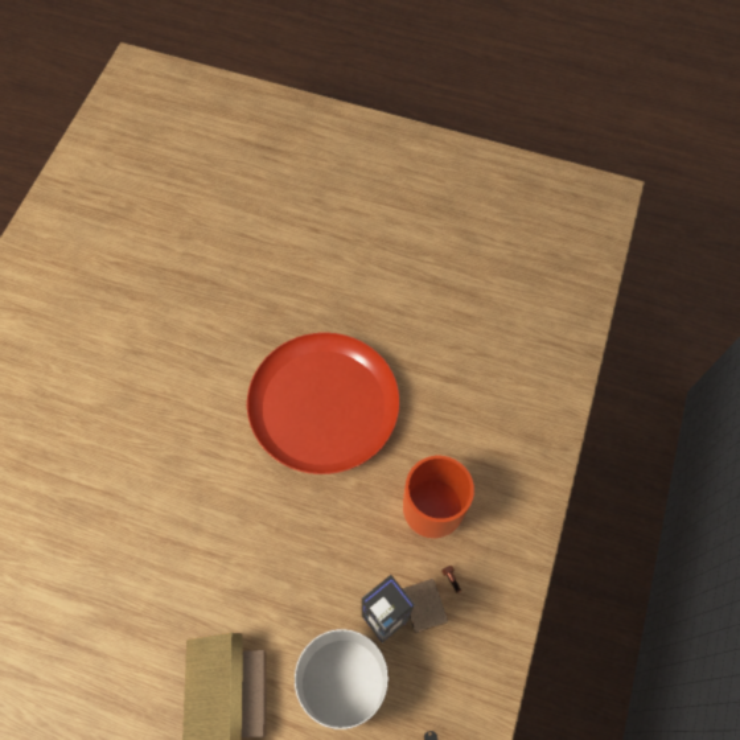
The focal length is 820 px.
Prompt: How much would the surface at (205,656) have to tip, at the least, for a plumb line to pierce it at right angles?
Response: about 37°

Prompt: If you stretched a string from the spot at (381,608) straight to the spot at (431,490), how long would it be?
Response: about 26.5 centimetres

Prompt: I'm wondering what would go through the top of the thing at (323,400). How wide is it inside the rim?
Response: about 23.1 centimetres

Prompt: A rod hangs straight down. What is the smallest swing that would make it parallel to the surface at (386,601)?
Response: about 90°

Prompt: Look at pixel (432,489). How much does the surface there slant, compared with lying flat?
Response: about 0°

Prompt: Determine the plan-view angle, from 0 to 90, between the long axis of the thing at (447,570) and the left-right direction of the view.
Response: about 64°

